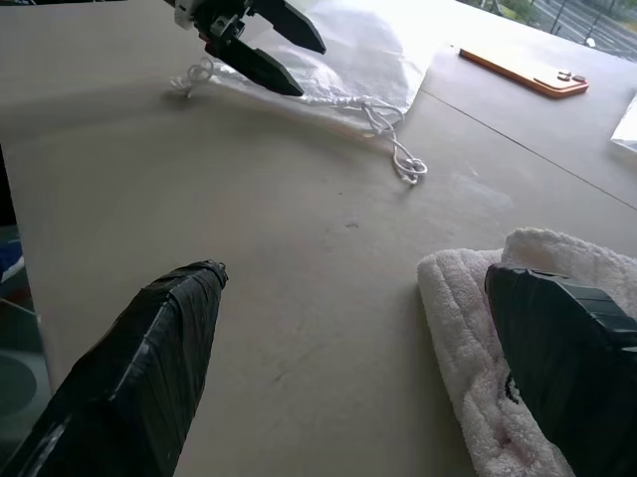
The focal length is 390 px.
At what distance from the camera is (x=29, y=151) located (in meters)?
0.290

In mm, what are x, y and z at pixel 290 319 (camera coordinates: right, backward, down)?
(-13, -204, 41)

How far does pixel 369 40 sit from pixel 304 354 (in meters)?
0.350

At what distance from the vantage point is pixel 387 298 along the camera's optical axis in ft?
0.707

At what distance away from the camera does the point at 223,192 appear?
0.886ft

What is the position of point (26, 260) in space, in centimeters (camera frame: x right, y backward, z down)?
(-16.4, -22.3, 1.2)

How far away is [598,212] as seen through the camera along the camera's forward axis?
0.905ft

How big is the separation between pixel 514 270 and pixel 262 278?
0.152 metres

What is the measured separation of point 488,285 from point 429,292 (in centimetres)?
9.9

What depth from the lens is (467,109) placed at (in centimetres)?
36.4

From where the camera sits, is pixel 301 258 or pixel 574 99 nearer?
pixel 301 258

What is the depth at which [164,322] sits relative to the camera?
0.222 ft

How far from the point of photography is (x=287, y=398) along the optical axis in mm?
176

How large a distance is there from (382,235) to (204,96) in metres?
0.220

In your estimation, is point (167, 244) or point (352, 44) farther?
point (352, 44)

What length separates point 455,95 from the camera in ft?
1.249

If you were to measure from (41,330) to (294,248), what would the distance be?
5.39 inches

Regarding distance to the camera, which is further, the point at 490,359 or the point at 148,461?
the point at 490,359

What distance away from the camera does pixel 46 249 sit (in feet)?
0.748

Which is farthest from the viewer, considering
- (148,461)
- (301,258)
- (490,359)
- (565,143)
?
(565,143)

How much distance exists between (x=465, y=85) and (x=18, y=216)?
39.5 centimetres

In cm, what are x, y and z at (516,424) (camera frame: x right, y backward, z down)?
(7.1, -14.0, 6.6)

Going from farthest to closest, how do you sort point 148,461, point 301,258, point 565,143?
point 565,143 → point 301,258 → point 148,461
